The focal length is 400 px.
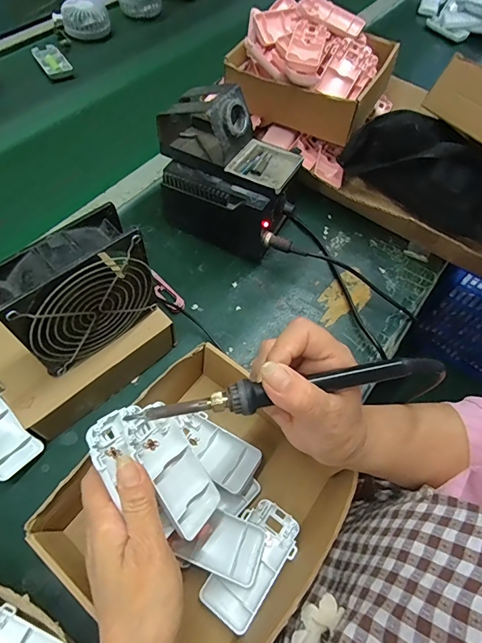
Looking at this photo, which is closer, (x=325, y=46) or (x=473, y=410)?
(x=473, y=410)

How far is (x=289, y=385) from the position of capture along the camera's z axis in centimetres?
24.1

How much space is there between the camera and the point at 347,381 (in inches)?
10.46

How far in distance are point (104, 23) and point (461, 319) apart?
3.783 ft

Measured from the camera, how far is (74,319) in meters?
0.326

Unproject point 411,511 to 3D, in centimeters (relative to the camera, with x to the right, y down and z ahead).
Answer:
(12.5, 13.9, 29.6)

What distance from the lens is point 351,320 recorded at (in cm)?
48.7

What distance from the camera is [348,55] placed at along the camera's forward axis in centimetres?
55.7

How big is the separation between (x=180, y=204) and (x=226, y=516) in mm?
366

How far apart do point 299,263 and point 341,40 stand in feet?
1.047

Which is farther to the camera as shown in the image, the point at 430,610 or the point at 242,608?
the point at 242,608

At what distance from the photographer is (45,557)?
28.2 centimetres

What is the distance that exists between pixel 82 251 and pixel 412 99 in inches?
26.22

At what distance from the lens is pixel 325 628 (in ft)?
0.841

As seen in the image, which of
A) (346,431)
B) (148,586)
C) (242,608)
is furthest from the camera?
(242,608)

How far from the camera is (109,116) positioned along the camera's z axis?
0.767 metres

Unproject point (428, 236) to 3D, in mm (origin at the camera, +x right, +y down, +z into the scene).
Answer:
(245, -111, 522)

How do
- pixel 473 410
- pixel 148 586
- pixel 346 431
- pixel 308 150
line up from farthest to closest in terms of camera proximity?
pixel 308 150 → pixel 473 410 → pixel 346 431 → pixel 148 586

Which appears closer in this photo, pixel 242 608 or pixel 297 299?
pixel 242 608

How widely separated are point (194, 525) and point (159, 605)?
0.075 metres

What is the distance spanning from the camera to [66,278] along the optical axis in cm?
29.2

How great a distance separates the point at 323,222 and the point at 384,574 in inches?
17.05

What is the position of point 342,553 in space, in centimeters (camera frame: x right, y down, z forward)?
(8.5, 19.5, 33.8)
